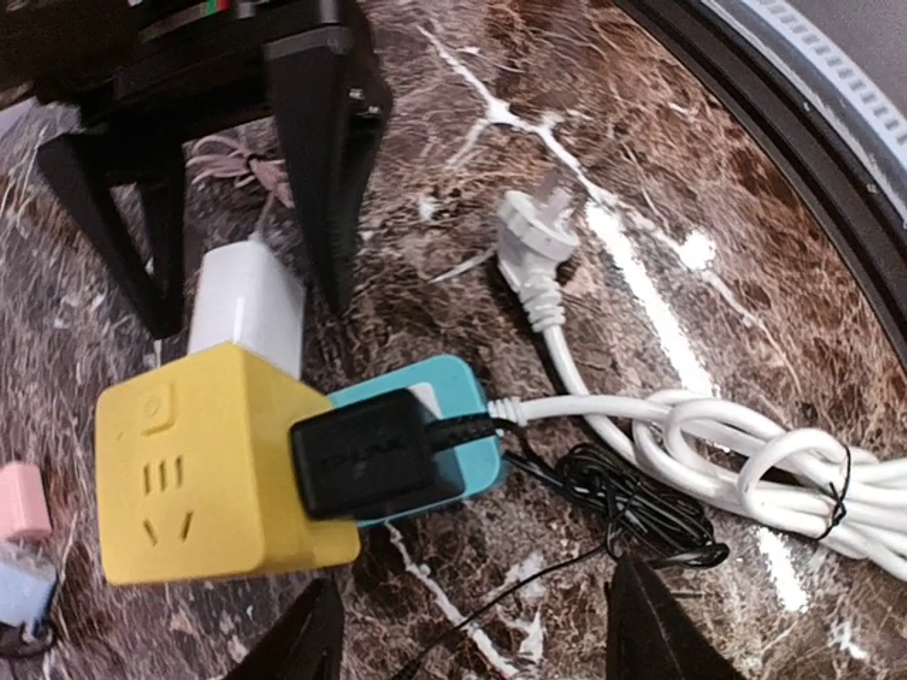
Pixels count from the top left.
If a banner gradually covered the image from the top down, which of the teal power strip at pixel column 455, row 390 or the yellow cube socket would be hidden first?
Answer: The teal power strip.
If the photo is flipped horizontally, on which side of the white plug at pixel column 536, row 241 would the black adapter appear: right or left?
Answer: Right.
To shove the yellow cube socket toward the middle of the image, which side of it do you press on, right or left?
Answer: Left.
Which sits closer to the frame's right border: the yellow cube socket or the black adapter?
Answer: The black adapter.
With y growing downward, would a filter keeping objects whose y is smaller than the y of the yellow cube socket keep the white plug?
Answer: Yes.
